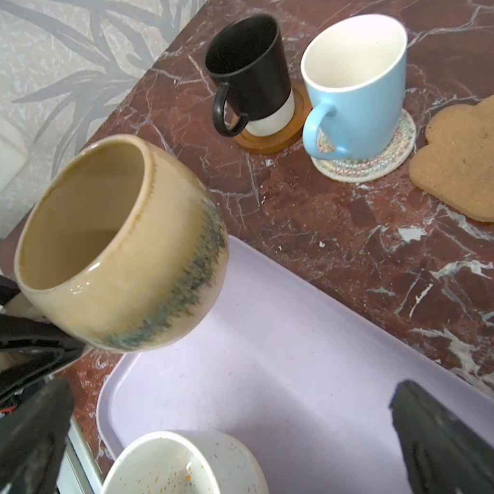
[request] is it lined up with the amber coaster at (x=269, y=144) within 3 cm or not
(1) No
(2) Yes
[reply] 1
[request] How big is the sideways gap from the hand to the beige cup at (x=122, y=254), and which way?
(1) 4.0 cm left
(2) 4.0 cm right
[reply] 1
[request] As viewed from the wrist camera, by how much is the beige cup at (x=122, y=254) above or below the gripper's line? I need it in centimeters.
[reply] 1.4 cm up.
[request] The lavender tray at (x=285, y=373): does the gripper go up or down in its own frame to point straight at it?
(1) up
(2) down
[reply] 2
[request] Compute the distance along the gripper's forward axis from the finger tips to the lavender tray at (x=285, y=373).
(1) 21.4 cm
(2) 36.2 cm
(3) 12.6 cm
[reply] 3
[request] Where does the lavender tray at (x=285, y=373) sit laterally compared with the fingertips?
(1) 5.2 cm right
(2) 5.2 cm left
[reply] 1
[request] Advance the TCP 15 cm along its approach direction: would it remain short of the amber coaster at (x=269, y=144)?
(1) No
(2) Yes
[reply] 2
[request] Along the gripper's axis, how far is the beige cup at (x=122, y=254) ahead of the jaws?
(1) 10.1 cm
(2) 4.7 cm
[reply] 2
